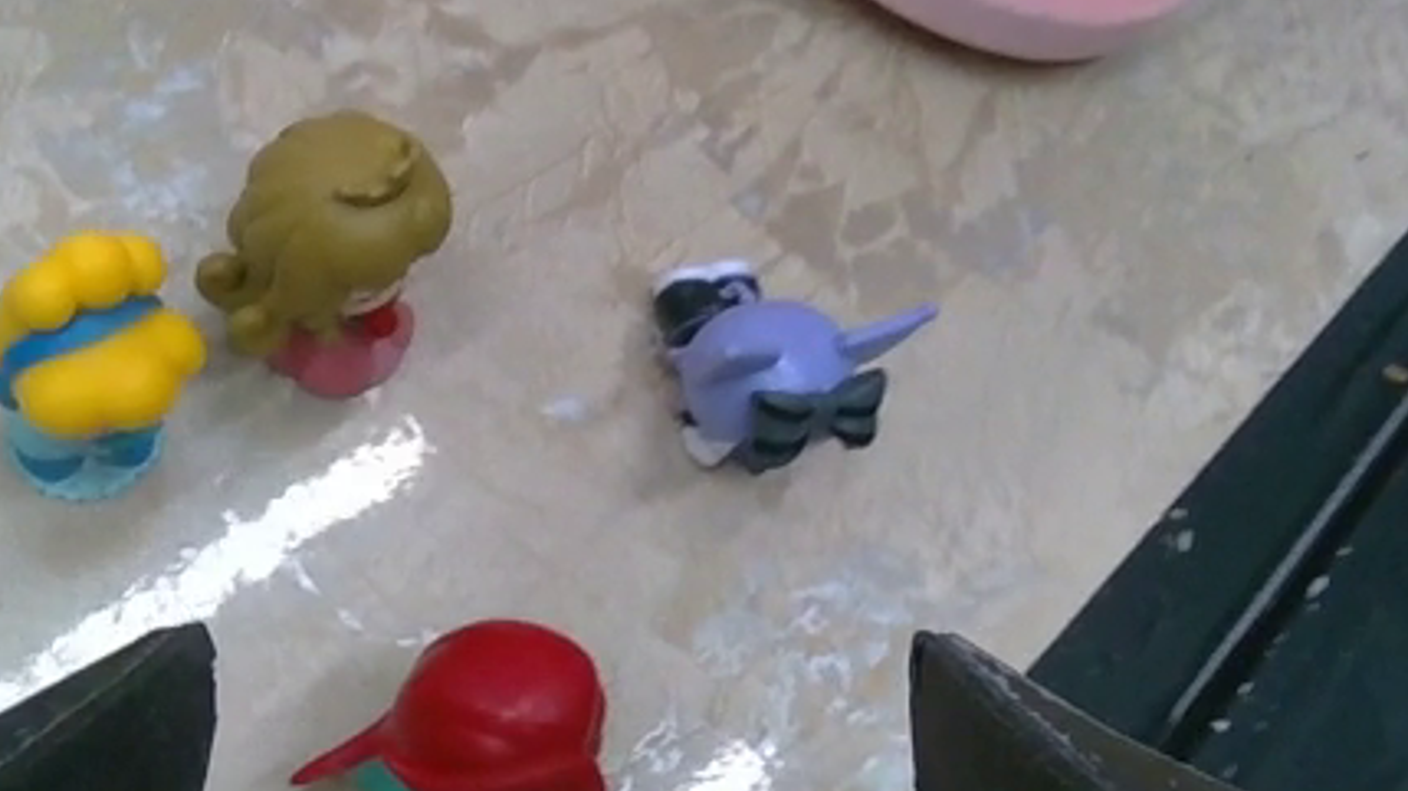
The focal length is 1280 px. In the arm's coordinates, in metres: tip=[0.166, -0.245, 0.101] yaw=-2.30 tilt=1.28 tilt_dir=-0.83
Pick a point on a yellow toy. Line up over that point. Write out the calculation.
Yellow toy: at (93, 362)
Going straight down, the gripper lands at: (468, 742)
Offset right in the picture: about -0.059 m
Offset up in the picture: about 0.051 m
Picture right, in the arm's axes = (cos(yaw), sin(yaw)) = (cos(-2.30), sin(-2.30)) = (-0.666, -0.746)
Picture up, in the arm's axes = (-sin(yaw), cos(yaw)) = (0.746, -0.666)
Move = offset right * picture right + offset up * picture up = -0.059 * (-0.666, -0.746) + 0.051 * (0.746, -0.666) = (0.077, 0.010) m
Target = tip + move = (0.166, -0.245) + (0.077, 0.010) = (0.243, -0.235) m
Length of the move = sqrt(0.077^2 + 0.010^2) = 0.078 m
Lined up before the move (within 0.02 m)? 0.078 >= 0.02, so no
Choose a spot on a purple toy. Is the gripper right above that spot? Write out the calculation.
Purple toy: at (772, 372)
Going straight down, the gripper lands at: (468, 742)
Offset right in the picture: about 0.059 m
Offset up in the picture: about 0.077 m
Picture right, in the arm's axes = (cos(yaw), sin(yaw)) = (cos(-2.30), sin(-2.30)) = (-0.666, -0.746)
Picture up, in the arm's axes = (-sin(yaw), cos(yaw)) = (0.746, -0.666)
Move = offset right * picture right + offset up * picture up = 0.059 * (-0.666, -0.746) + 0.077 * (0.746, -0.666) = (0.018, -0.095) m
Target = tip + move = (0.166, -0.245) + (0.018, -0.095) = (0.184, -0.340) m
Length of the move = sqrt(0.018^2 + (-0.095)^2) = 0.097 m
Lined up (within 0.02 m)? 0.097 >= 0.02, so no
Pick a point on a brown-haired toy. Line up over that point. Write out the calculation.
Brown-haired toy: at (349, 201)
Going straight down, the gripper lands at: (468, 742)
Offset right in the picture: about -0.026 m
Offset up in the picture: about 0.084 m
Picture right, in the arm's axes = (cos(yaw), sin(yaw)) = (cos(-2.30), sin(-2.30)) = (-0.666, -0.746)
Picture up, in the arm's axes = (-sin(yaw), cos(yaw)) = (0.746, -0.666)
Move = offset right * picture right + offset up * picture up = -0.026 * (-0.666, -0.746) + 0.084 * (0.746, -0.666) = (0.080, -0.037) m
Target = tip + move = (0.166, -0.245) + (0.080, -0.037) = (0.246, -0.282) m
Length of the move = sqrt(0.080^2 + (-0.037)^2) = 0.088 m
Lined up before the move (within 0.02 m)? 0.088 >= 0.02, so no
